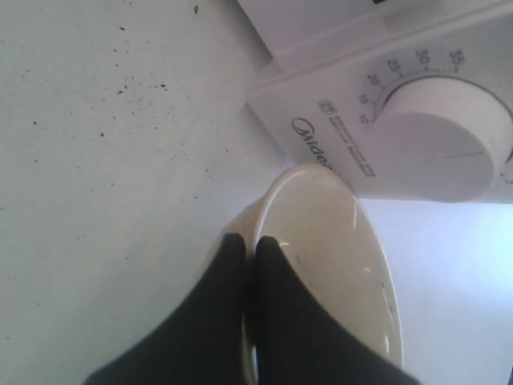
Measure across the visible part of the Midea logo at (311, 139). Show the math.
True size ≈ 2.4 cm
Edges: (295, 118), (327, 158)
Size in the image = sqrt((327 - 295)^2 + (158 - 118)^2) = 51 px
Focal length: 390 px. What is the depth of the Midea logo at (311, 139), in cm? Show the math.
Depth = focal length * true size / size in the image = 390 * 2.4 / 51 = 18.4 cm
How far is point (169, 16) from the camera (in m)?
0.203
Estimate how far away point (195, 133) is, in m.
0.205
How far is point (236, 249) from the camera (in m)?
0.108
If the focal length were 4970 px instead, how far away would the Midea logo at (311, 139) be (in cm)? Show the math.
Depth = focal length * true size / size in the image = 4970 * 2.4 / 51 = 233.9 cm
